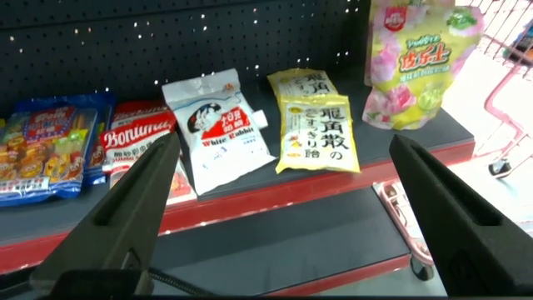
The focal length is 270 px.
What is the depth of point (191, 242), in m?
0.770
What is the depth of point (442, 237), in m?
0.091
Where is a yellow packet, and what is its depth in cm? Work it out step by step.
Position in the image: (317, 132)
Opposite edges: (280, 134), (352, 133)
Size in the image = √((352 - 280)² + (134 - 133)²) = 72 px
True size ≈ 12.3 cm
Distance from the camera = focal length × true size / size in the image = 270 × 12.3 / 72 = 46.1 cm
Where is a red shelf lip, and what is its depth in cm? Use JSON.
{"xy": [191, 215], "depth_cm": 41.2}
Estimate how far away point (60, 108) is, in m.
0.498
